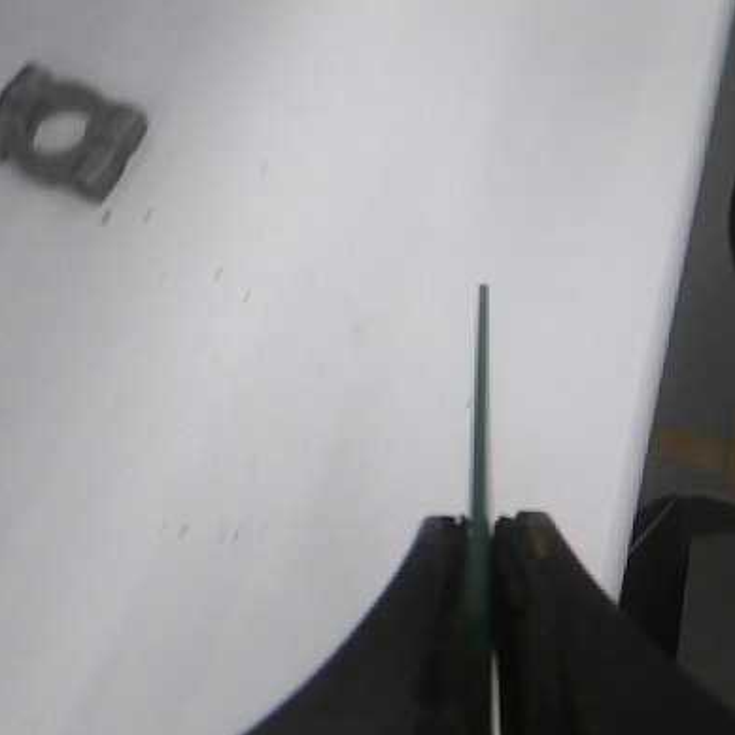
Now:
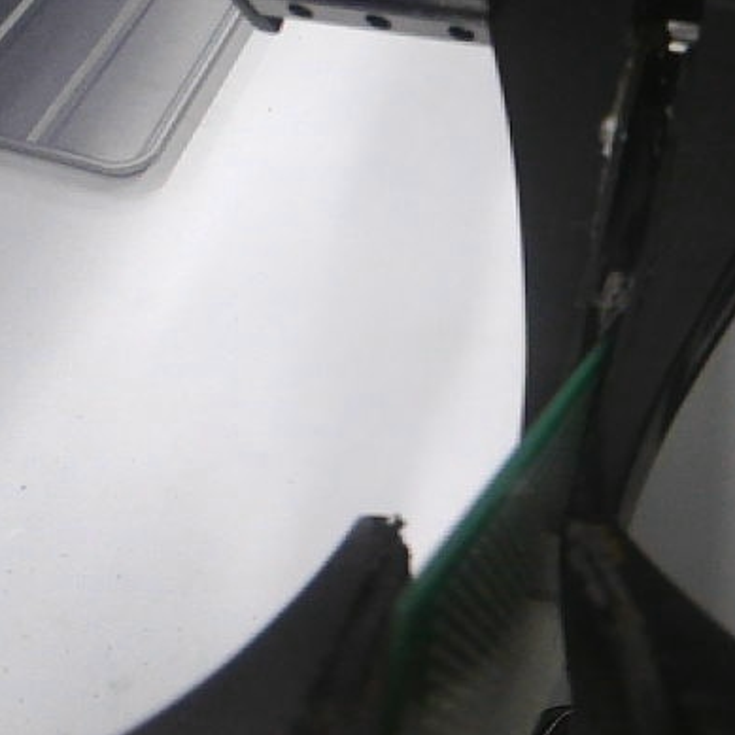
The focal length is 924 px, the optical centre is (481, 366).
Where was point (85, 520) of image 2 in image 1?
[318, 196]
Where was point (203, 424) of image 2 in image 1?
[410, 122]
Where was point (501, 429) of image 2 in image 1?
[679, 137]
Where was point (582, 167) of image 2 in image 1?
out of view
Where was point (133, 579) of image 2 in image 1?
[362, 244]
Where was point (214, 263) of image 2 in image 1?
out of view
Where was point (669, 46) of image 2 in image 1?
out of view
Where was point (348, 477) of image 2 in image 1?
[540, 172]
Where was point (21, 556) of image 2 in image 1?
[269, 221]
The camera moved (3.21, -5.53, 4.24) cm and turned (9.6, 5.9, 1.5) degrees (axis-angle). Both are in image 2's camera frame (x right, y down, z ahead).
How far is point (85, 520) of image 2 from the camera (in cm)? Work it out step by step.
In image 1: (318, 196)
Lens distortion: small
Without the rotation = (318, 196) rotated by (-9.6, -5.9, -1.5) degrees = (219, 356)
Shift in y = 356 − 520 = -164 px
Pixels from centre = 356 − 366 = -10 px
Depth = (focal length × move down − pixels from centre × move ahead) / shift = (924 × (-5.53) − (-10) × 4.24) / (-164) = (-5109.72 − (-42.4)) / (-164) = -5067.32 / (-164) = 30.9 cm
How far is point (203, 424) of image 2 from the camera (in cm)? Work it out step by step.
In image 1: (410, 122)
Lens distortion: small
Without the rotation = (410, 122) rotated by (-9.6, -5.9, -1.5) degrees = (312, 283)
Shift in y = 283 − 424 = -141 px
Pixels from centre = 283 − 366 = -83 px
Depth = (focal length × move down − pixels from centre × move ahead) / shift = (924 × (-5.53) − (-83) × 4.24) / (-141) = (-5109.72 − (-351.92)) / (-141) = -4757.8 / (-141) = 33.7 cm
